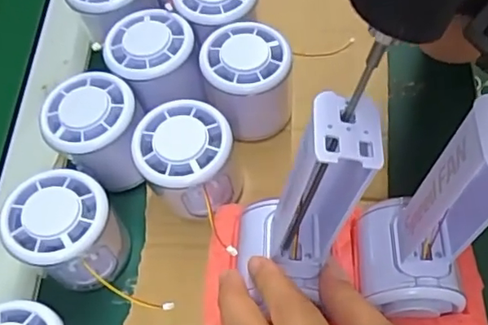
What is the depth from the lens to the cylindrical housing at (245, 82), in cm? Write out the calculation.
Edge pixels: (245, 21), (245, 142)
Real size across the view ≈ 8.0 cm
Apparent size = 142 − 21 = 121 px
Focal length ≈ 550 px
Distance from the camera = focal length × real size ÷ apparent size = 550 × 8.0 ÷ 121 = 36.4 cm
